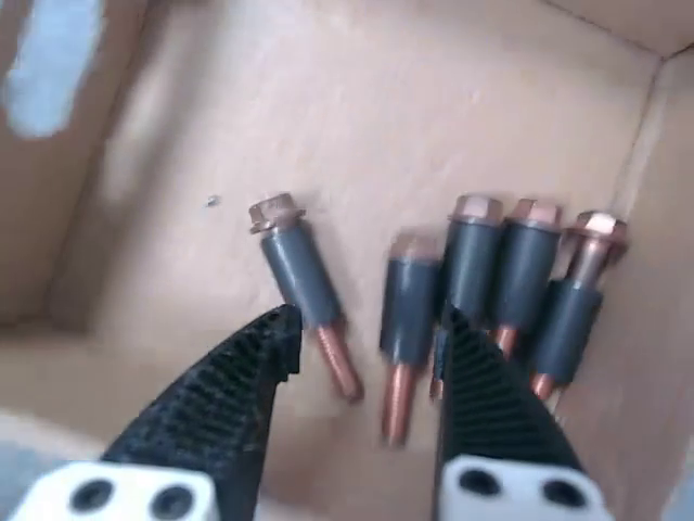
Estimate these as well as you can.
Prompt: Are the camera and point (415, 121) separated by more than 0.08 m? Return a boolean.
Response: True

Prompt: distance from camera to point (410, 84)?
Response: Around 0.171 m

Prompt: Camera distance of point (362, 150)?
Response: Around 0.172 m

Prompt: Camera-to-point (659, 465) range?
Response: Around 0.128 m

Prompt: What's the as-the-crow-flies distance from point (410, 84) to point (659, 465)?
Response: Around 0.135 m

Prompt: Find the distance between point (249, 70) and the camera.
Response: Around 0.171 m

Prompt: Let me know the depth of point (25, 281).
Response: Around 0.158 m

